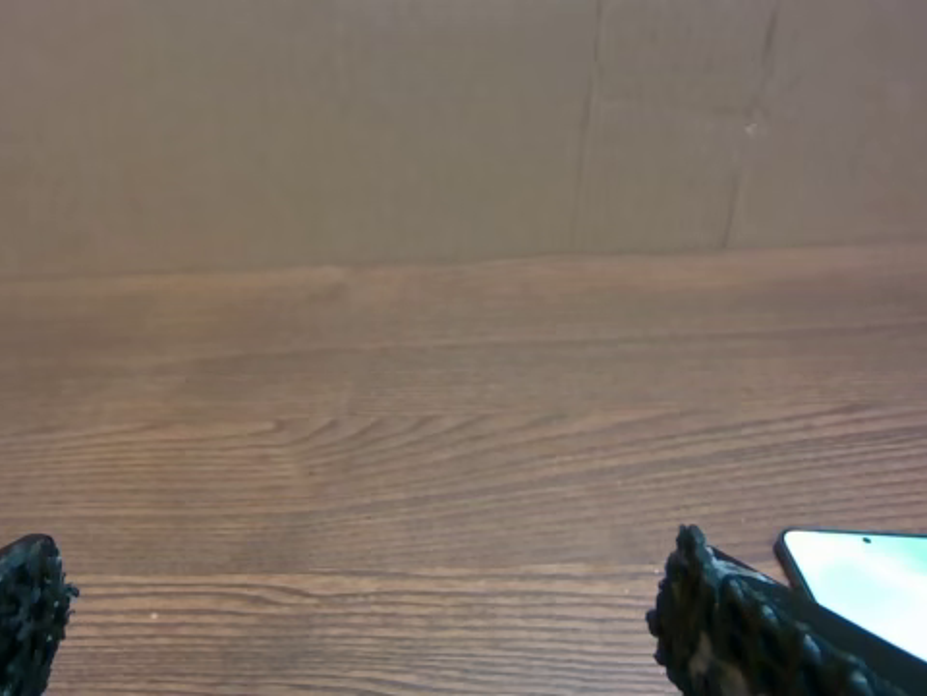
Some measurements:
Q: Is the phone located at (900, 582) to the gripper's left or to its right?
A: Right.
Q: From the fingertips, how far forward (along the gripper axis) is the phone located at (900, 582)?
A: 4.9 in.
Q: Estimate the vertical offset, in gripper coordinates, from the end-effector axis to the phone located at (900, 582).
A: Down by 5.3 in.
